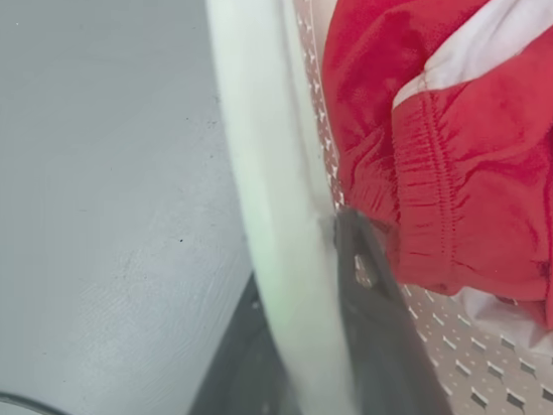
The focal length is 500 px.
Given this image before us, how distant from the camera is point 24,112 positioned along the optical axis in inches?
15.55

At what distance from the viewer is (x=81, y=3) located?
1.302ft

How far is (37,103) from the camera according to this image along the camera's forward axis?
1.297ft

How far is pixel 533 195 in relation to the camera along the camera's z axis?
0.19 m

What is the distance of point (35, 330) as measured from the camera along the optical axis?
1.188 ft

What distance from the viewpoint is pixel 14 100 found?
39.9 centimetres

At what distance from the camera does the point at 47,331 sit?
361mm
